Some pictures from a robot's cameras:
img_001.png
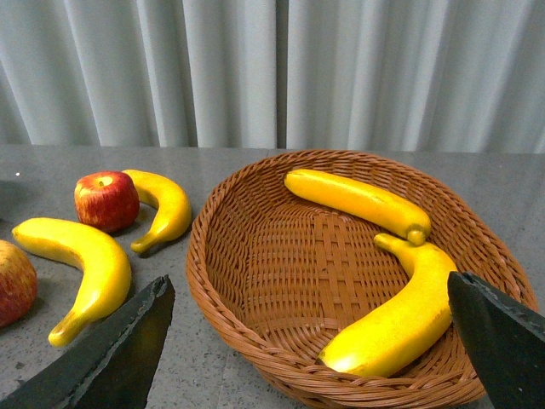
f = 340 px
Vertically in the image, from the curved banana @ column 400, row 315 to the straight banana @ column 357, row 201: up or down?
up
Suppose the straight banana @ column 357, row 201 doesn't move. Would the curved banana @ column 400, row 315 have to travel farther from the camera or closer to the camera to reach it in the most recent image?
farther
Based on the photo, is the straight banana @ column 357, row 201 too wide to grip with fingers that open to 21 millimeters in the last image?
yep
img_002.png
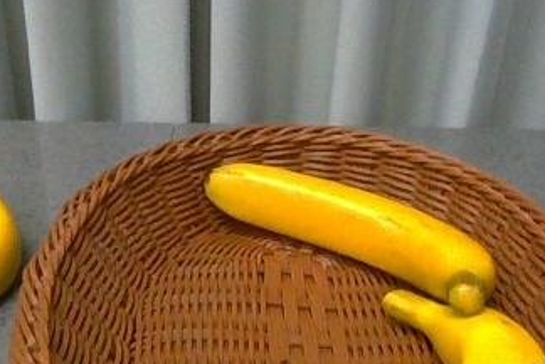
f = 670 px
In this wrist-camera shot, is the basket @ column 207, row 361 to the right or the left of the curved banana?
left
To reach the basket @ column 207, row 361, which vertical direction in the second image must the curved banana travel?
down
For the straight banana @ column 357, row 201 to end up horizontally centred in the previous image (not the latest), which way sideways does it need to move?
left
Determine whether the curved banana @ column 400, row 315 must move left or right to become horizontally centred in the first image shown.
left
